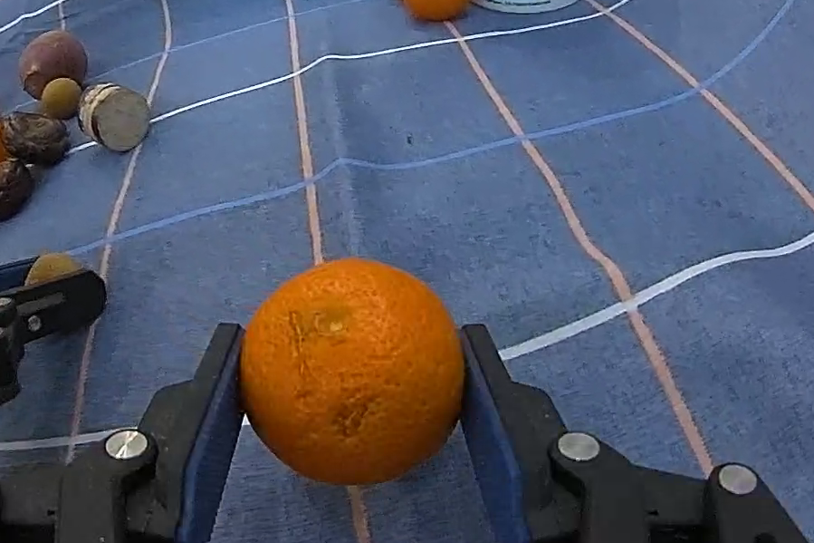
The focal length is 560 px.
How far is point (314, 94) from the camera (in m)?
0.264
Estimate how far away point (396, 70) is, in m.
0.271
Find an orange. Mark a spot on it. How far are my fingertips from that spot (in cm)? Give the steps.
Where the fingertips would meet: pixel (351, 348), depth ≈ 12.9 cm
Orange: pixel (352, 373), depth ≈ 9.2 cm
Forward = object depth - fingertip depth = 9.2 - 12.9 = -3.7 cm
Right of the fingertips ≈ 0.0 cm
Down from the fingertips ≈ -0.6 cm
Distance = √(forward² + right² + down²) = √((-3.7)² + 0.0² + (-0.6)²) = 3.7 cm
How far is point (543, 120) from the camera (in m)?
0.220
